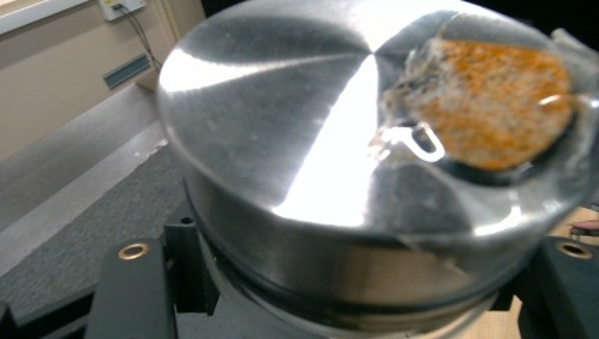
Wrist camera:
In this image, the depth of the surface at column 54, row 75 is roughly 120.1 centimetres.
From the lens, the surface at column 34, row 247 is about 115.7 centimetres away.
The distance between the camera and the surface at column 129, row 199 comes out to 125.5 centimetres.
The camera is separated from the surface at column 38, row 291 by 100.7 centimetres.
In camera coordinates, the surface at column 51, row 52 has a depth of 116.7 centimetres.
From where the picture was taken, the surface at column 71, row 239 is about 113.8 centimetres away.
